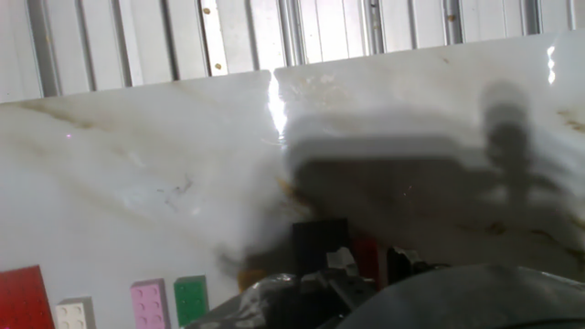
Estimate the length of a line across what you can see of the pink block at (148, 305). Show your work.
Physical size ≈ 1.7 cm
Endpoints: (134, 308), (166, 303)
Size in pixels = √((166 - 134)² + (308 - 303)²) = 32 px
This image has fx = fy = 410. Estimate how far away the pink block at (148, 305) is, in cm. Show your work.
Depth = focal length · physical size / size in pixels = 410 · 1.7 / 32 = 21.8 cm
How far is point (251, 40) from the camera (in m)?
0.23
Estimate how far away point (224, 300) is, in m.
0.24
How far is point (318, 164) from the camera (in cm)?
23.8
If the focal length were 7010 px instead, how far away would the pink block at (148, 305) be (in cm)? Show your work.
Depth = focal length · physical size / size in pixels = 7010 · 1.7 / 32 = 372.4 cm
